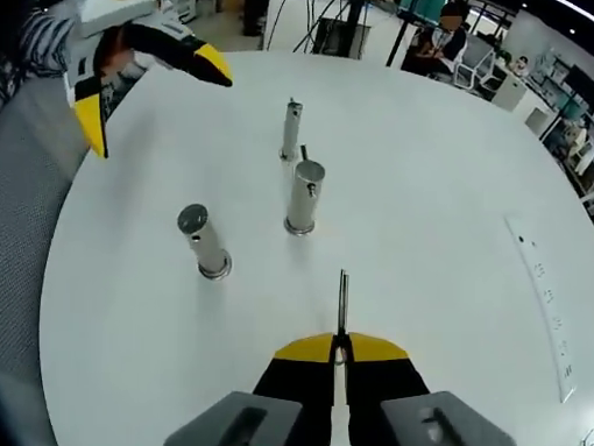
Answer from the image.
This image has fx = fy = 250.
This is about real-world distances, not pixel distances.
**Question:** So how far is point column 436, row 43 from point column 423, row 140? Use a full sentence.
**Answer:** As the crow flies, point column 436, row 43 to point column 423, row 140 is 83.3 inches.

**Question:** How much distance lies between point column 155, row 219 and point column 376, row 157, point to point? Use a full sentence.
**Answer:** The distance from point column 155, row 219 to point column 376, row 157 is 9.8 inches.

**Question:** Depth comparison between point column 158, row 393 and point column 511, row 111: which is farther? Use a full sentence.
**Answer:** Of the pair point column 158, row 393 and point column 511, row 111, the one farther out is point column 511, row 111.

**Question:** Which one is deeper in the image, point column 376, row 157 or point column 436, row 43? Use a full sentence.
**Answer:** Of point column 436, row 43 and point column 376, row 157, the more distant from the viewpoint is point column 436, row 43.

**Question:** Does the camera see point column 155, row 219 from a shorter distance than point column 359, row 340?
**Answer:** no

**Question:** how far away is point column 423, row 140 from the camera in this shot
Use a full sentence.
**Answer:** The distance from the camera to point column 423, row 140 comes out to 12.6 inches.

**Question:** Please give distance of point column 158, row 393 from point column 359, row 340. Use a full sentence.
**Answer:** The segment joining point column 158, row 393 and point column 359, row 340 has a length of 5.9 inches.

